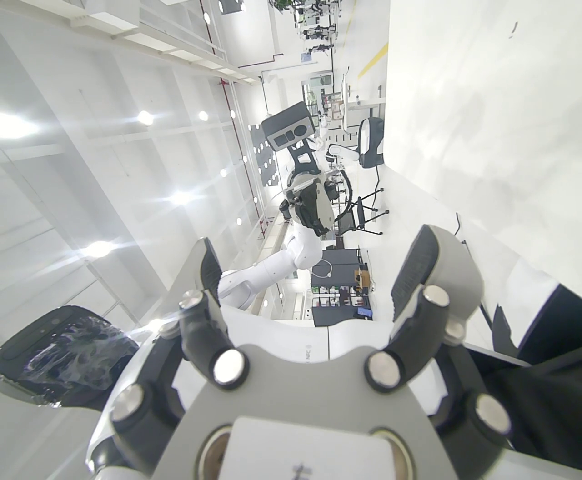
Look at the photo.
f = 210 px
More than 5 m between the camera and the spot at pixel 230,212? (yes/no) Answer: yes
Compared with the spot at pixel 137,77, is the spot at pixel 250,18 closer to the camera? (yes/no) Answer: no
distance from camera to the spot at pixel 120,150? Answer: Looks like 4.59 m.
